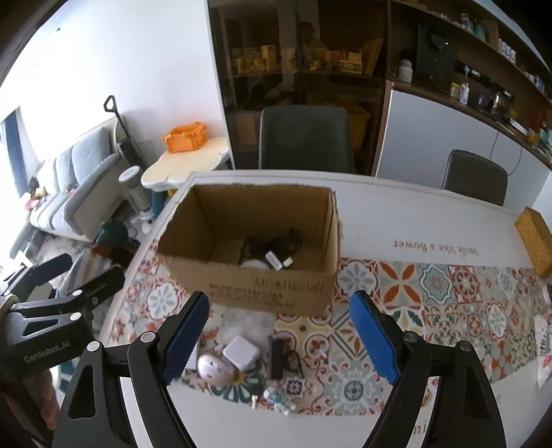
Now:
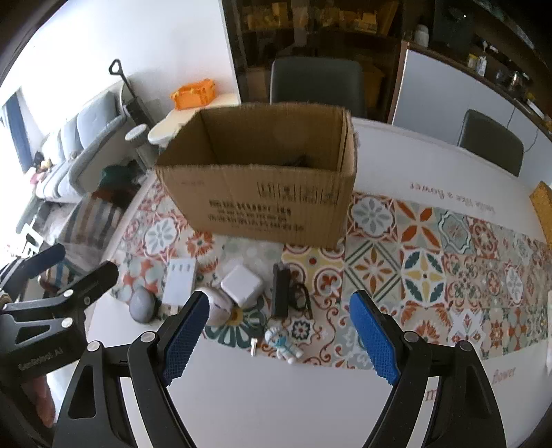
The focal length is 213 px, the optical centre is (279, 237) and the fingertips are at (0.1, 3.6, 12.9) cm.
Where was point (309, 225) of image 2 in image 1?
[299, 303]
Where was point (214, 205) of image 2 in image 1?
[214, 287]
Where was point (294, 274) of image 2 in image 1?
[286, 341]
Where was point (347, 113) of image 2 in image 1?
[332, 196]
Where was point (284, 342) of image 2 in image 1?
[280, 399]
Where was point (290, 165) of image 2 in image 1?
[280, 248]
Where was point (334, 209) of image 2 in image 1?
[320, 294]
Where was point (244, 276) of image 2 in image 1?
[243, 346]
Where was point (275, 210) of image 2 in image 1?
[268, 294]
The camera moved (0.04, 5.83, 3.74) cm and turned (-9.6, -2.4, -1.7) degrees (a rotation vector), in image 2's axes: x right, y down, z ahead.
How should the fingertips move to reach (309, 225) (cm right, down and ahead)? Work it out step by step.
Match in image 1: (299, 303)
Lens distortion: too large to triangulate
Depth by eye ≈ 25.4 cm
Right of the camera = (x − centre x) × depth / focal length = (309 − 279) × 25.4 / 213 = 3.6 cm
Down from the camera = (y − centre y) × depth / focal length = (225 − 237) × 25.4 / 213 = -1.4 cm
Offset = (right, down, depth) − fingertips = (3.6, -1.4, 25.4) − (0.1, 3.6, 12.9) = (3.5, -5.0, 12.5) cm
Would closing now pinch that exact spot? no
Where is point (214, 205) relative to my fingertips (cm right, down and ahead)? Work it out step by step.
Match in image 1: (214, 287)
Lens distortion: too large to triangulate
Depth by eye ≈ 25.6 cm
Right of the camera ≈ -8.1 cm
Down from the camera ≈ -4.0 cm
Offset = (right, down, depth) − fingertips = (-8.1, -4.0, 25.6) − (0.1, 3.6, 12.9) = (-8.2, -7.6, 12.7) cm
Would closing now pinch that exact spot? no
